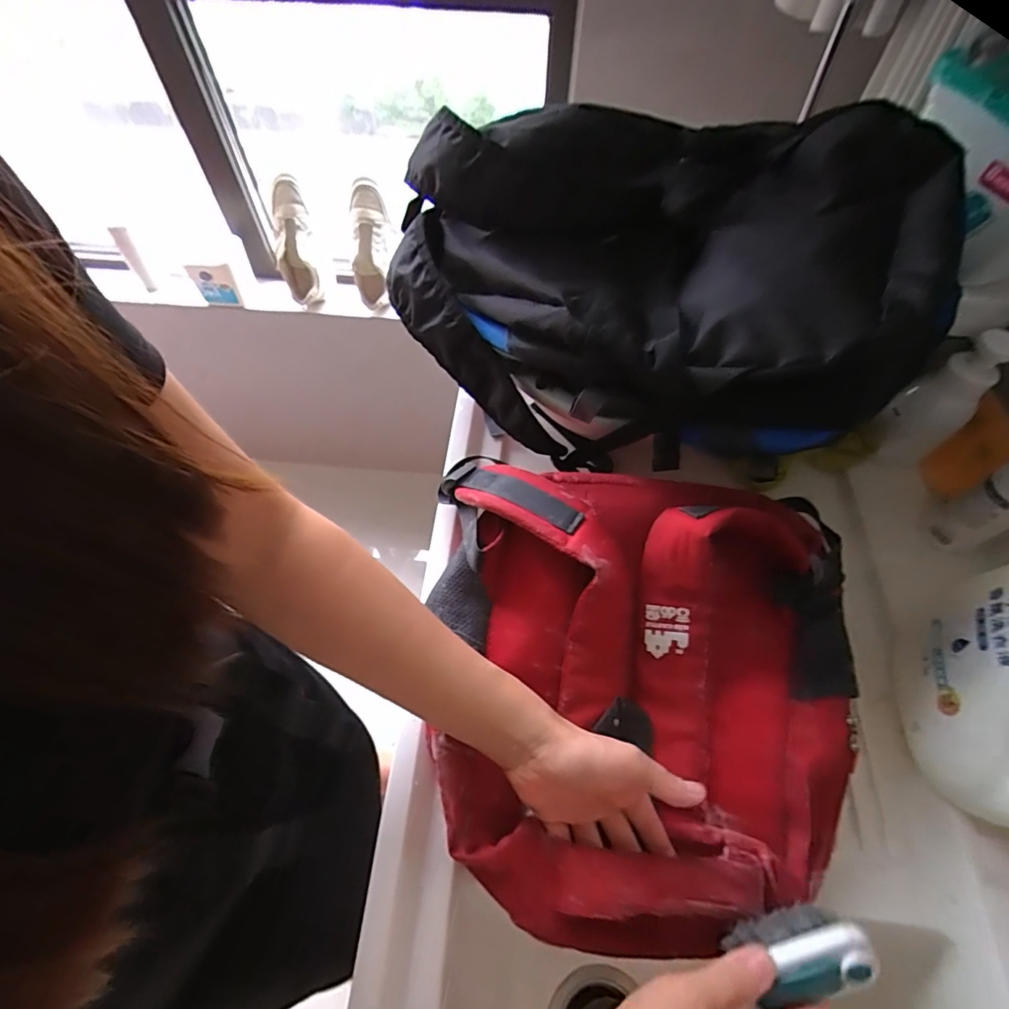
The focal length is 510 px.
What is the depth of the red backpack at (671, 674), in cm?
39.3
